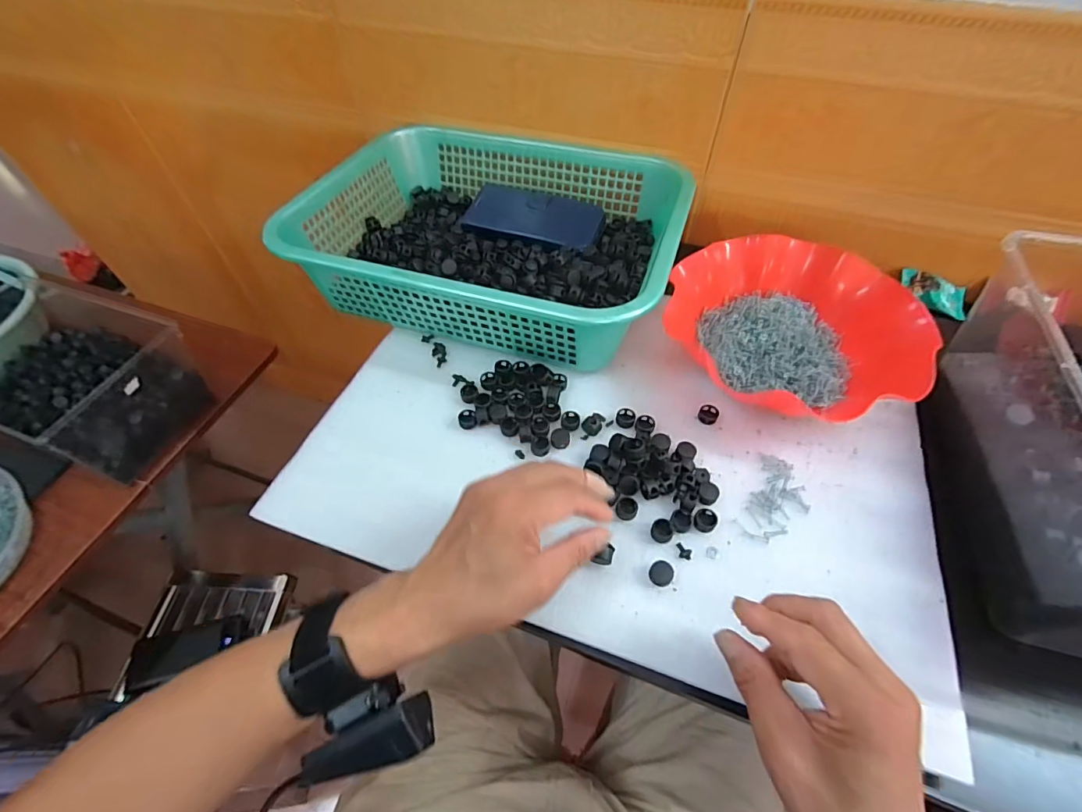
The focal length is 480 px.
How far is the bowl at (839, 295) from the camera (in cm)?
46.2
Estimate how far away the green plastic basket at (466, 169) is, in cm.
52.8
